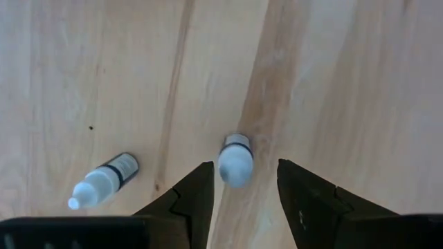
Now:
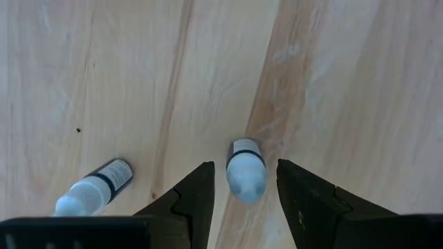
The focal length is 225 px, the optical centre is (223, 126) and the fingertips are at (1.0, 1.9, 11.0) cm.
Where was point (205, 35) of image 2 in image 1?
[201, 44]
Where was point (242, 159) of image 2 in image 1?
[232, 150]
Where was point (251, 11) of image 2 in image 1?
[241, 22]
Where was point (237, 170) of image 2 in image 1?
[227, 159]
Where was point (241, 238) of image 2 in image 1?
[237, 226]
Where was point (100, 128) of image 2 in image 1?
[110, 126]
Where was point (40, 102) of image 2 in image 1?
[57, 104]
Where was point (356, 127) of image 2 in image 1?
[337, 123]
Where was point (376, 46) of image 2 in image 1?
[353, 50]
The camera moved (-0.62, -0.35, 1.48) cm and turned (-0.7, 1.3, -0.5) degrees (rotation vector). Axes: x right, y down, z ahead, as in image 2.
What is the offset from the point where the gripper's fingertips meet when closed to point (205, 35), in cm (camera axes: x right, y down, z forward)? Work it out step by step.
Match in image 1: (201, 44)
Lens distortion: small
Corrected for the turn = (201, 44) rotated by (0.7, -1.3, 0.5) degrees = (196, 40)
Shift in x = 196 − 205 = -9 px, too small to triangulate
Depth ≈ 11.2 cm
Right of the camera = (x − centre x) × depth / focal length = (205 − 223) × 11.2 / 225 = -0.9 cm
Down from the camera = (y − centre y) × depth / focal length = (35 − 126) × 11.2 / 225 = -4.5 cm
Offset = (right, down, depth) − fingertips = (-0.9, -4.5, 11.2) − (1.0, 1.9, 11.0) = (-1.9, -6.4, 0.2) cm
If I closed now, would that point be between the fingertips? no
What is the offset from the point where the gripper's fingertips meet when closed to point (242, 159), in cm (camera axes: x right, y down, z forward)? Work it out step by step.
Match in image 1: (232, 150)
Lens distortion: small, but the parallax is too slight for a reliable depth
Depth ≈ 9.7 cm
Right of the camera = (x − centre x) × depth / focal length = (242 − 223) × 9.7 / 225 = 0.8 cm
Down from the camera = (y − centre y) × depth / focal length = (159 − 126) × 9.7 / 225 = 1.4 cm
Offset = (right, down, depth) − fingertips = (0.8, 1.4, 9.7) − (1.0, 1.9, 11.0) = (-0.2, -0.5, -1.3) cm
If I closed now, would that point be between the fingertips? yes
